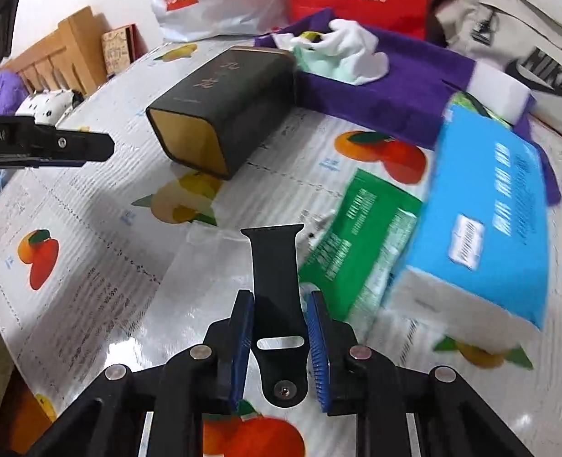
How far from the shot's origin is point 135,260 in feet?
0.611

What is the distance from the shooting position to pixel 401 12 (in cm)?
29.7

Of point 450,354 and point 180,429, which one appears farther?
point 450,354

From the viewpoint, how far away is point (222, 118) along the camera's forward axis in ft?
0.581

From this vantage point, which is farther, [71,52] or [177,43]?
[71,52]

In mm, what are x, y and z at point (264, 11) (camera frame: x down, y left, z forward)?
(-365, 28, 367)

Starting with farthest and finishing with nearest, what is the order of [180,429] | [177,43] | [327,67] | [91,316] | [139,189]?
[177,43]
[327,67]
[139,189]
[91,316]
[180,429]

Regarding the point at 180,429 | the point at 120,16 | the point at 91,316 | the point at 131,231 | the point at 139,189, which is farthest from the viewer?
the point at 120,16

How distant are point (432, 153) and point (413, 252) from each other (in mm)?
151

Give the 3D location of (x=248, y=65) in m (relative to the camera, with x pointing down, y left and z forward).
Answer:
(-0.136, 0.027, 0.206)

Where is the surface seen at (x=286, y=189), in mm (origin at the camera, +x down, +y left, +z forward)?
(-30, -4, 211)

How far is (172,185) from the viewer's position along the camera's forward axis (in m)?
0.224

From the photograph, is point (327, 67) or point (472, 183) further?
point (327, 67)

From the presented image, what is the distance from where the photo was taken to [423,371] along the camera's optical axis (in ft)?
0.429

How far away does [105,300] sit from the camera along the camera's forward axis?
0.557 feet

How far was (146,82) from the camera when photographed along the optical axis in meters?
0.349

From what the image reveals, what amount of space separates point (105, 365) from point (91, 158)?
13.4cm

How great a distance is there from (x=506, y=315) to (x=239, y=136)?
0.671ft

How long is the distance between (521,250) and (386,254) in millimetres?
85

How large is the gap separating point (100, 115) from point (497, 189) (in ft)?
1.475

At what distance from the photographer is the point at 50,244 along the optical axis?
0.662 feet

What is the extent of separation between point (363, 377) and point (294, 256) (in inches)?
3.01

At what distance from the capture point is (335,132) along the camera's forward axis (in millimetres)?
242
